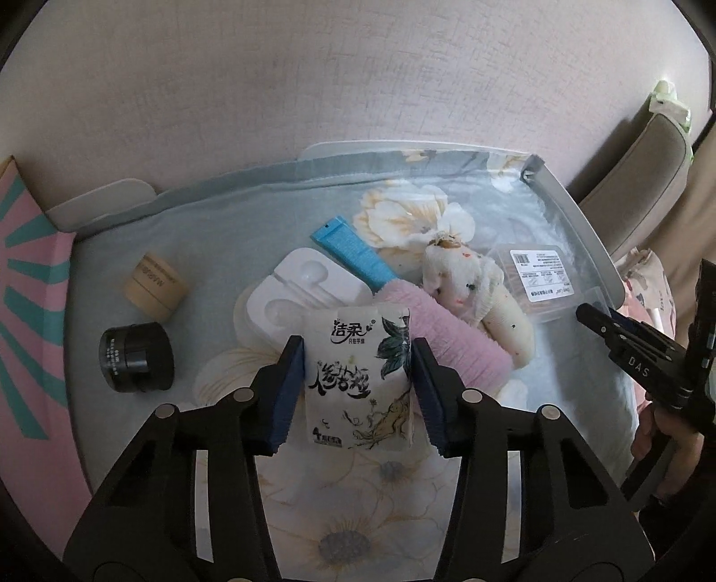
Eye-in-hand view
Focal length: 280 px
Point (258,210) — depth?
[A] 34.1 cm
[B] 17.9 cm
[C] 9.4 cm

B

distance from camera to point (153,227)?
[A] 7.1 cm
[B] 15.6 cm

B

Depth to point (213,187), please.
[A] 17.3 cm
[B] 86.9 cm
[C] 50.7 cm
[D] 29.6 cm

A

In this photo, does point (364,313) lie less than 30 cm from the point the shot was taken from?
[A] No
[B] Yes

B

Let me know the depth of point (400,181).
[A] 10.0 cm
[B] 6.7 cm
[C] 22.0 cm
[D] 14.8 cm

C

does point (162,217) sit closer to the lens than point (355,512) does
[A] No
[B] Yes

A

What's the spatial distance between point (355,512) and point (400,181)?
[A] 23.9 cm
[B] 13.6 cm

A

